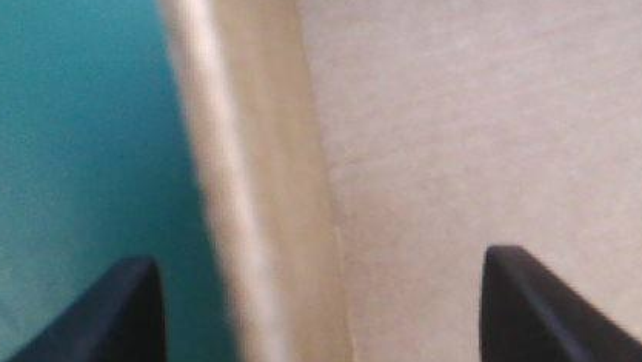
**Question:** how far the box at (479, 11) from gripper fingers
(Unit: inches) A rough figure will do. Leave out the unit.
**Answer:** 3

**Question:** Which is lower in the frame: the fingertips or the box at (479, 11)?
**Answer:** the fingertips

